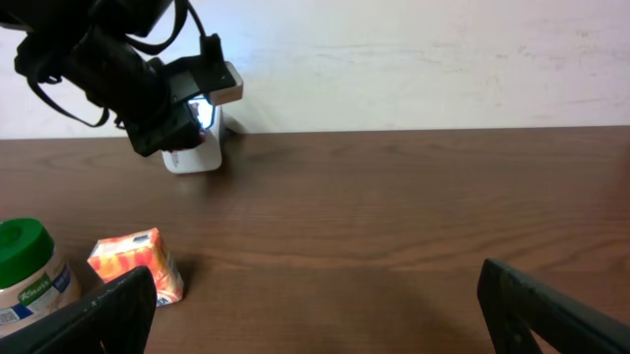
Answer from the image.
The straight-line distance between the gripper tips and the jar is 28.5cm.
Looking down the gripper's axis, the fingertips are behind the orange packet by 13.3cm.
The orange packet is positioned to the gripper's left.
